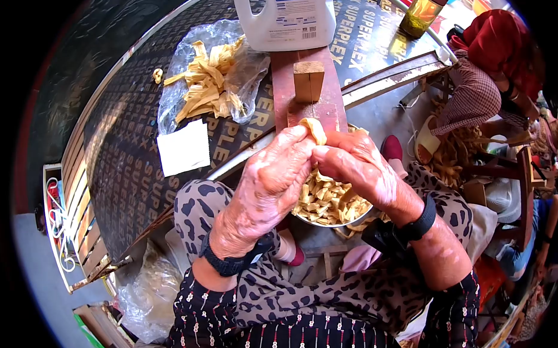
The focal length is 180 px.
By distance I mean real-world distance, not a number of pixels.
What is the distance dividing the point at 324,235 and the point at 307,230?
7.1cm

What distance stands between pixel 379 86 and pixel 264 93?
23.0 centimetres

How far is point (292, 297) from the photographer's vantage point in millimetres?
299

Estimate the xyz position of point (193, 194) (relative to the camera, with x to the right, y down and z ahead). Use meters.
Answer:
(-0.128, 0.028, 0.252)

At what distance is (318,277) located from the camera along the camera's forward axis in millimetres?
655

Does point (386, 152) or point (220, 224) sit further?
point (386, 152)

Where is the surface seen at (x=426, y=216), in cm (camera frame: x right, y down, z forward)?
(15.9, 4.4, 14.8)

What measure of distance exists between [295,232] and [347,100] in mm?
513

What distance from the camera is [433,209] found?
0.494 ft

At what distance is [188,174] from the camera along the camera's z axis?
0.33m

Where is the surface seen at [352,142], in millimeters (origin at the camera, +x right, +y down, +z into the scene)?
(68, -31, 161)

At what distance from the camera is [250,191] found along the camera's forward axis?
0.16m

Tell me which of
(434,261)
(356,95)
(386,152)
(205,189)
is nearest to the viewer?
(434,261)

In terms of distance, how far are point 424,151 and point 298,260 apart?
0.67 m

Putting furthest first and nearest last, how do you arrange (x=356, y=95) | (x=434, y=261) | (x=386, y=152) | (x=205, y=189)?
(x=386, y=152)
(x=356, y=95)
(x=205, y=189)
(x=434, y=261)

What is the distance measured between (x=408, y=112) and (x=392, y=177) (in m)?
0.68

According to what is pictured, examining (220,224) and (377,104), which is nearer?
(220,224)

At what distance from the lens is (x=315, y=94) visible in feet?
0.87

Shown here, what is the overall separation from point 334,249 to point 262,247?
0.47 meters

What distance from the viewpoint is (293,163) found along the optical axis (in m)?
0.16

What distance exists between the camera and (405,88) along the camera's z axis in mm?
632

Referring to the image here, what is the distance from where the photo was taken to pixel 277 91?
0.993 feet

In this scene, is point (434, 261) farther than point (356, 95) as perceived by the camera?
No
